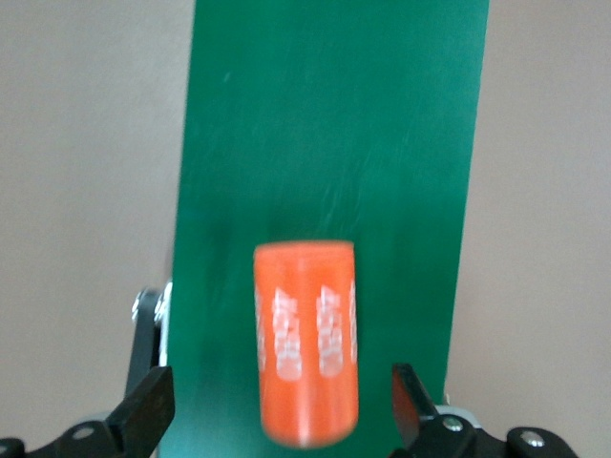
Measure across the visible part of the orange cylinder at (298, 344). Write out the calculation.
True span ≈ 4.4 cm
Edges: (257, 346), (356, 343)
Span in the image = √((356 − 257)² + (346 − 343)²) = 99 px
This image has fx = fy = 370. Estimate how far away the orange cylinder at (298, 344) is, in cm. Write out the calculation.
Depth = focal length × true span / span in the image = 370 × 4.4 / 99 = 16.4 cm
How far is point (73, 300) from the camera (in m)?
0.250
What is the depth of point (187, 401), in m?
0.188
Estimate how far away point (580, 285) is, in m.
0.283
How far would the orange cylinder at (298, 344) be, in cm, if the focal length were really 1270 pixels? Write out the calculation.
Depth = focal length × true span / span in the image = 1270 × 4.4 / 99 = 56.4 cm
